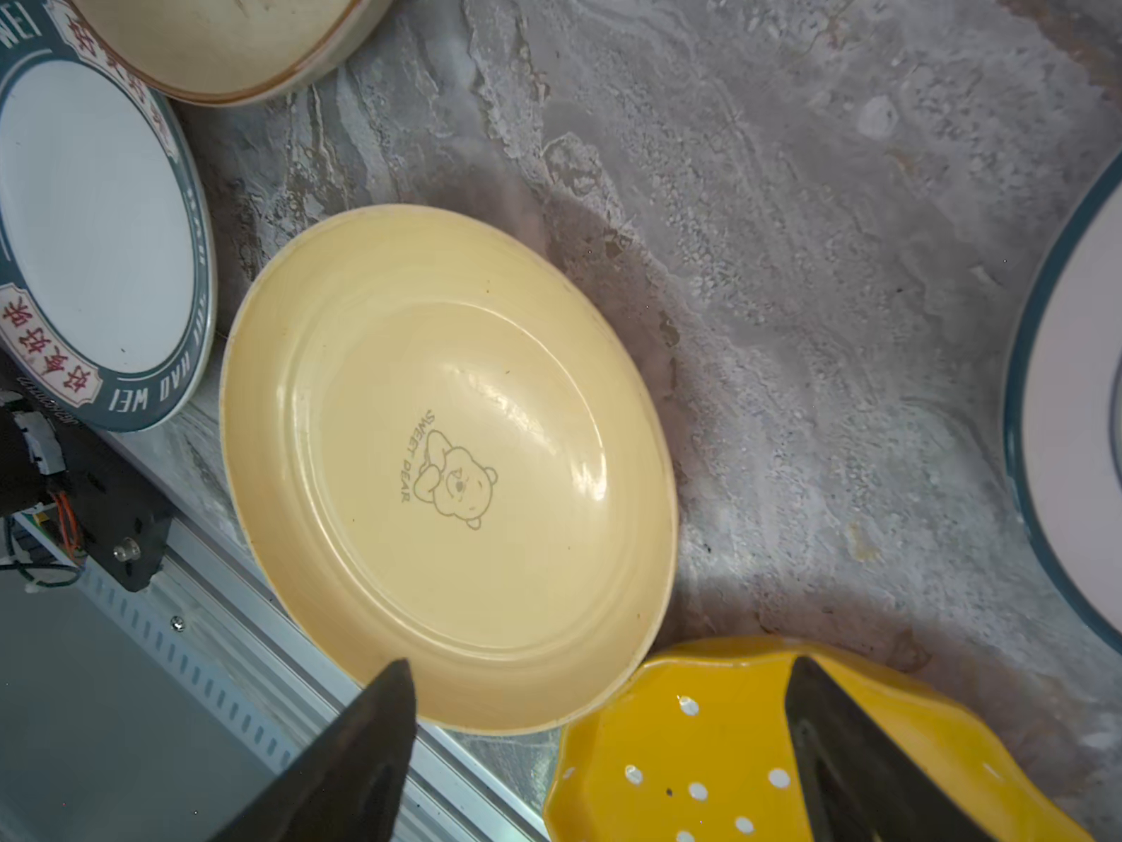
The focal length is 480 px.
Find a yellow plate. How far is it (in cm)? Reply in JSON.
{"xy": [449, 470], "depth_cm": 20.8}
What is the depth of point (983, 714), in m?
0.169
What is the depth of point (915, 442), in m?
0.154
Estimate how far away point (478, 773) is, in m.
0.255
